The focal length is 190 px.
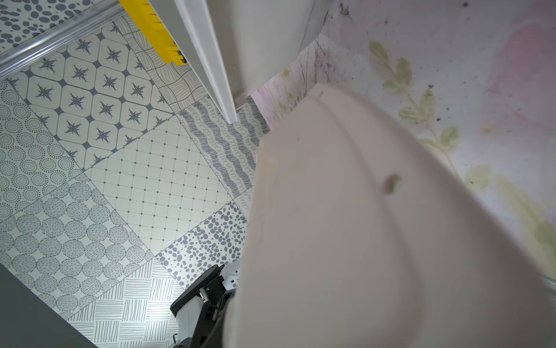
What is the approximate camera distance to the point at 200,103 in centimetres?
70.0

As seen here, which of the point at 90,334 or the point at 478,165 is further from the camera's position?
the point at 90,334

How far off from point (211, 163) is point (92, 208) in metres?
0.404

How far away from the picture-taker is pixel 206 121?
2.336 feet

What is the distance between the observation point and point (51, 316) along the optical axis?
0.644 m

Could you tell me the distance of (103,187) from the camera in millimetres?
650

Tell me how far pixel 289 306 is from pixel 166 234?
789 millimetres

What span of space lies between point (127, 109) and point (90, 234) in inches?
16.19

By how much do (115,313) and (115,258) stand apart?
7.76 inches

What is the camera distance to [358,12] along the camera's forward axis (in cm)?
17.8

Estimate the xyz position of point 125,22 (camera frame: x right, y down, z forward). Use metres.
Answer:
(-0.479, -0.440, 0.622)

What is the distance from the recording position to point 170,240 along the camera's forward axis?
727mm

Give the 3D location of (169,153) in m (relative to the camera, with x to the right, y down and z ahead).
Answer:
(-0.375, -0.056, 0.692)

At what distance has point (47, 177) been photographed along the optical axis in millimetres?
608

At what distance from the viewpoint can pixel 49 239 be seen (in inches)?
24.65

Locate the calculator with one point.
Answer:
(361,241)

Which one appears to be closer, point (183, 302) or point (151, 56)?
point (183, 302)

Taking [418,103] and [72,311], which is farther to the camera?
[72,311]
